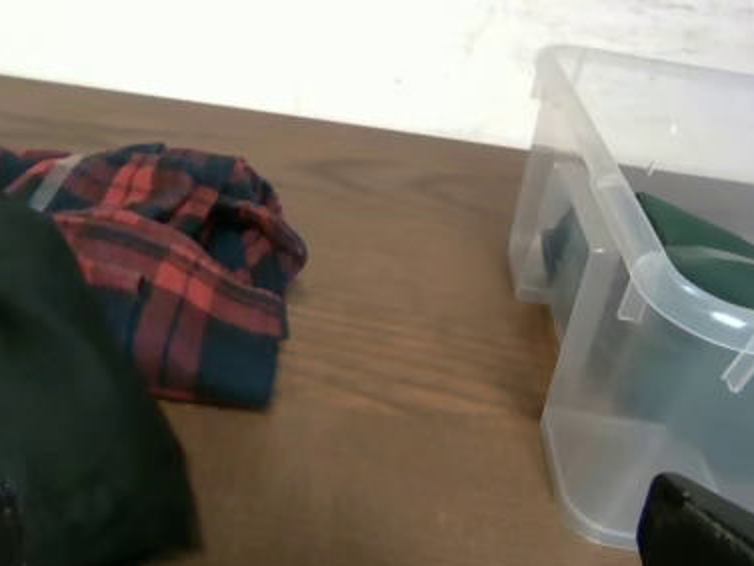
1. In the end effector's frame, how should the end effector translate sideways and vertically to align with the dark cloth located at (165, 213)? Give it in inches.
Left 3.1 inches, down 1.7 inches.
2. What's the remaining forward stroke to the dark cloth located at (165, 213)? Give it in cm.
24.5 centimeters.
